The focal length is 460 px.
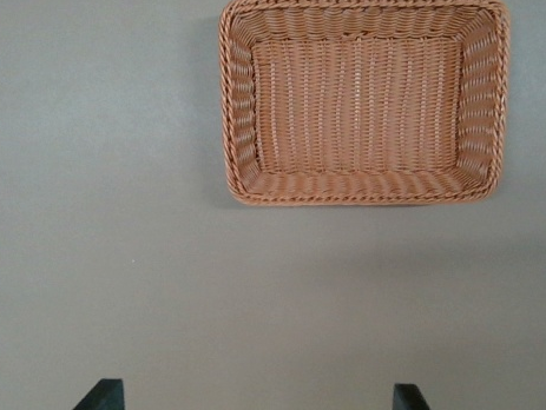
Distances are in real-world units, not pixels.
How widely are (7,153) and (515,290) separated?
0.748 m

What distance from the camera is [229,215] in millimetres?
646

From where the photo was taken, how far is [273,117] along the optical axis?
621 mm

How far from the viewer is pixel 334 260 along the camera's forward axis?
2.139 ft

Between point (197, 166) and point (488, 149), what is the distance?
0.381m

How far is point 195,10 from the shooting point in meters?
0.610

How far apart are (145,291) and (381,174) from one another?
14.78 inches

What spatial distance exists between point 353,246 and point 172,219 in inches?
10.17

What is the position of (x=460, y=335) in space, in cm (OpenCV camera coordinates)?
(28.1, 19.5, 66.3)

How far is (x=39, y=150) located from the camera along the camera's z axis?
2.096 feet

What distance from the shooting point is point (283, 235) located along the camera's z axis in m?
0.648

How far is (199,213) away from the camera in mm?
646

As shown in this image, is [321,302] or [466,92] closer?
[466,92]

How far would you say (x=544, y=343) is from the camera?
0.662 meters

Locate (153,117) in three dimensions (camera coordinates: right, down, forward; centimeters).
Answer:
(-16.0, -11.7, 63.0)

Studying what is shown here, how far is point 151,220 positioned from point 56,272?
16.2 cm

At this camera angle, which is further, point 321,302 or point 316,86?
point 321,302

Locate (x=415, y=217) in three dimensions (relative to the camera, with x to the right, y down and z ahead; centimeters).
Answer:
(20.2, 1.8, 64.1)

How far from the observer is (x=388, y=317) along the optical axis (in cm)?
66.1

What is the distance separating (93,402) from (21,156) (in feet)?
1.967

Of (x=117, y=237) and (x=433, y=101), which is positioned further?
(x=117, y=237)
